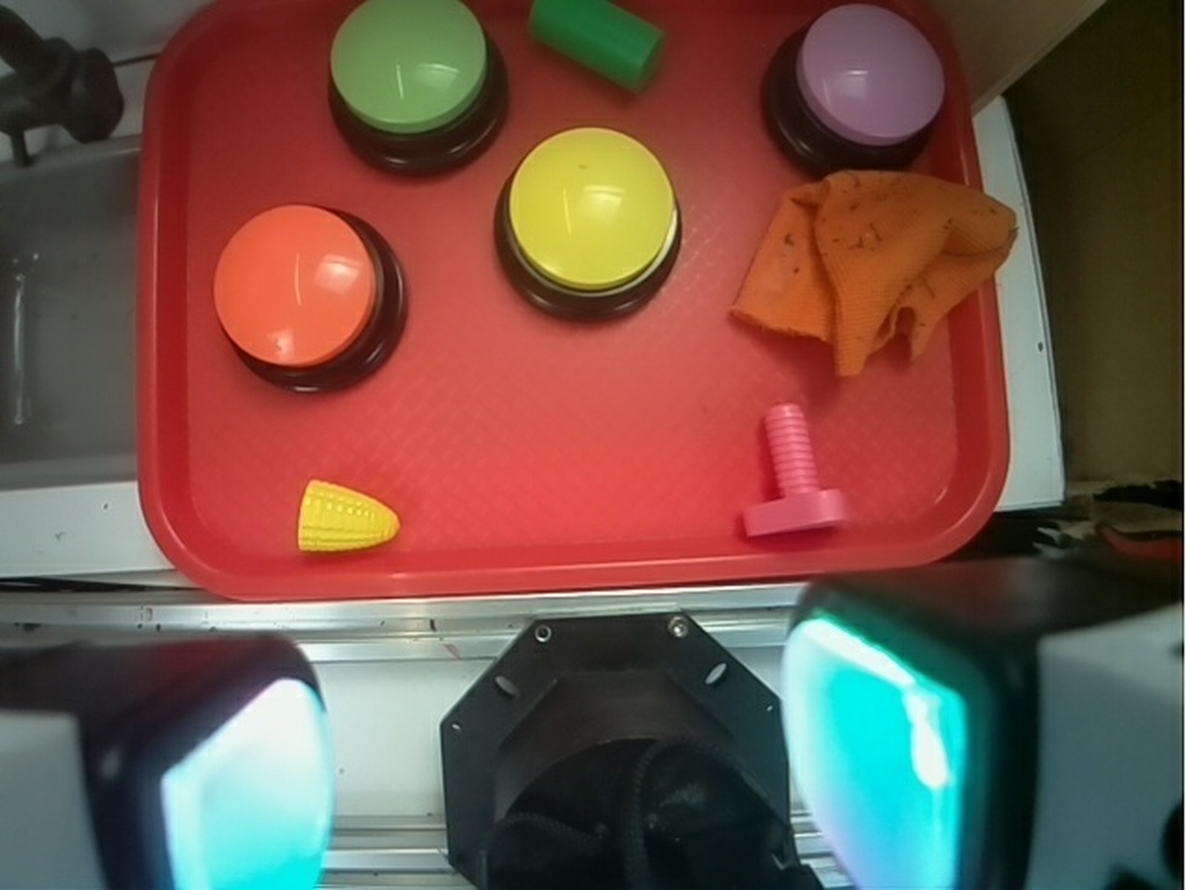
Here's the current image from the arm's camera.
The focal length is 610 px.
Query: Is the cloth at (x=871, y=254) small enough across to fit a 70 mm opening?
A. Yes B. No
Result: B
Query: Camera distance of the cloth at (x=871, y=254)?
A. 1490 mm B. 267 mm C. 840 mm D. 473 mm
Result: B
